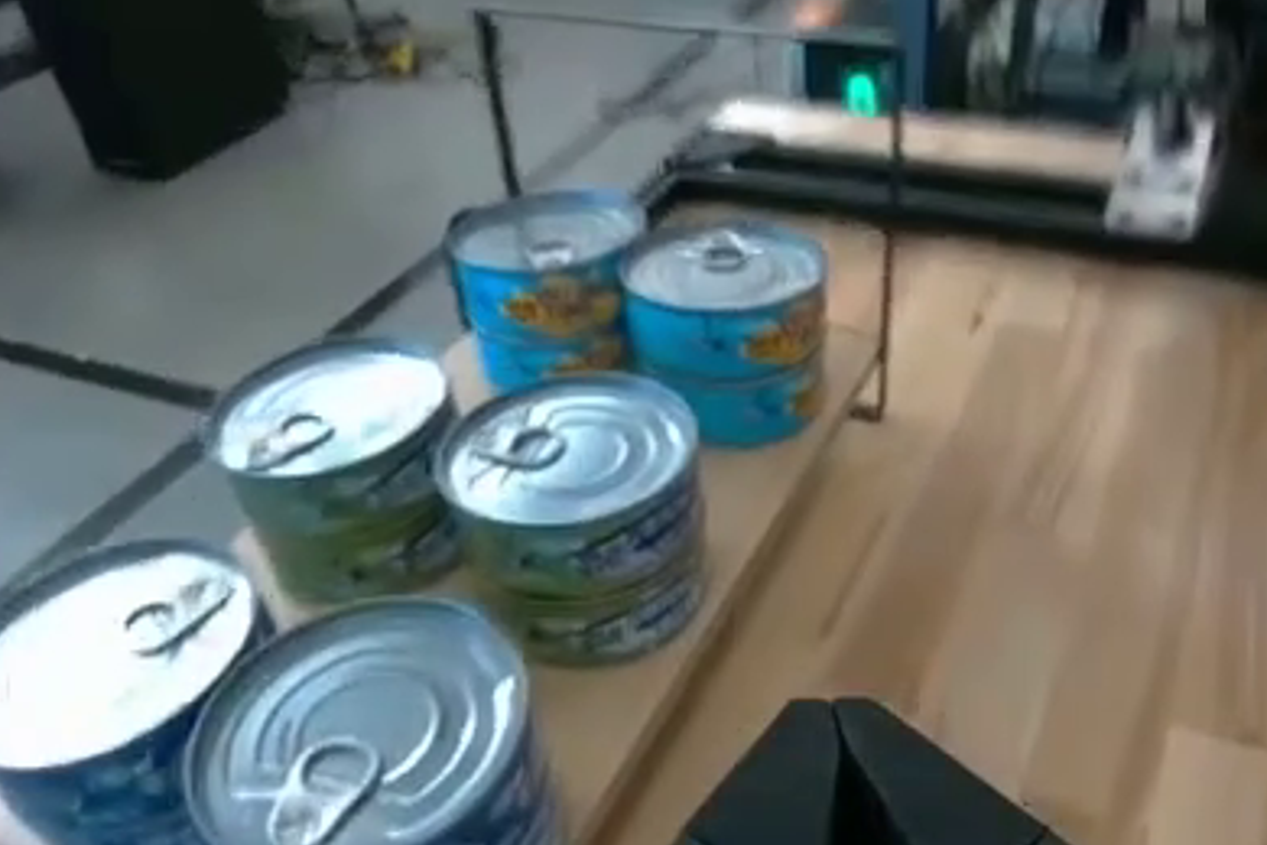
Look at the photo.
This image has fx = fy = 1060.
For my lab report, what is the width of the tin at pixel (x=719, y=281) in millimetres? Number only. 77
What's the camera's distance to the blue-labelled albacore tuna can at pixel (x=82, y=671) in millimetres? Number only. 286
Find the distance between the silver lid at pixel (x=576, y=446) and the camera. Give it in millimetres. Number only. 348
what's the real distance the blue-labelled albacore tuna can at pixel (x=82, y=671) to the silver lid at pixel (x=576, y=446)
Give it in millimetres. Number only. 156
